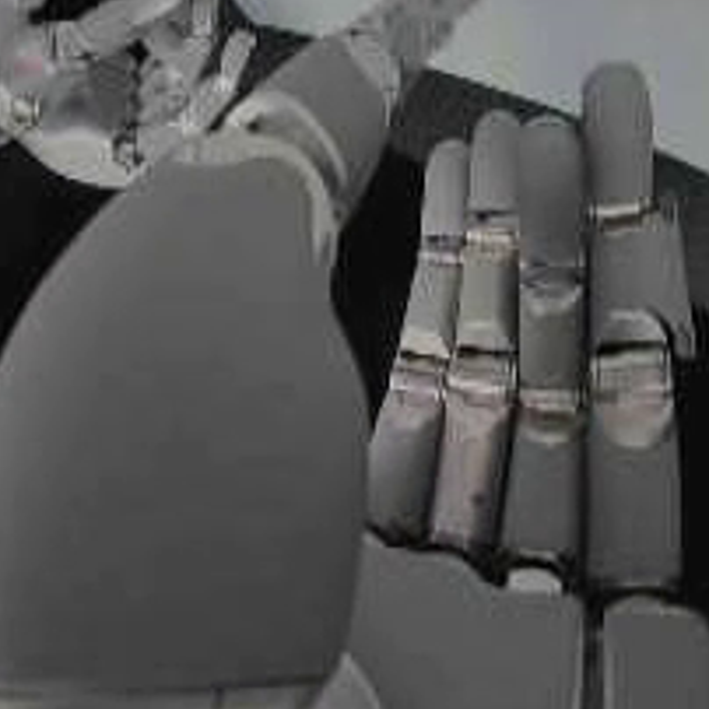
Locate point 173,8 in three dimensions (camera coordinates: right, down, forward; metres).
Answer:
(-0.094, -0.142, 0.204)

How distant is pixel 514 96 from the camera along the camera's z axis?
22.4 cm

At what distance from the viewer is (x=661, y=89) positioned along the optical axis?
14.5 cm

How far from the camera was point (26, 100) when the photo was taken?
0.22 metres

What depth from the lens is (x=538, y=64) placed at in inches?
7.28

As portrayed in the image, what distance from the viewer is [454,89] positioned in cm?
26.2

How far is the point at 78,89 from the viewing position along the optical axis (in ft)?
0.77

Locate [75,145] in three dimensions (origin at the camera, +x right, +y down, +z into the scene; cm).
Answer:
(-17.3, -9.9, 24.6)

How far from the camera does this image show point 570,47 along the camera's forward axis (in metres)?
0.16

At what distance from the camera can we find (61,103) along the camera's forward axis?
235mm

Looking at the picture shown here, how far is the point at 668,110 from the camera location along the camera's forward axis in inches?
5.93
